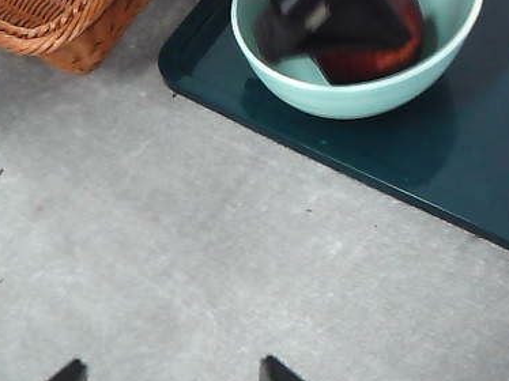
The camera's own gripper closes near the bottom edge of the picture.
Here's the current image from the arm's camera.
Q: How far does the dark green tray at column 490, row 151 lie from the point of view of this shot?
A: roughly 31.1 cm
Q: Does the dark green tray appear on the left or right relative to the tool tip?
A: right
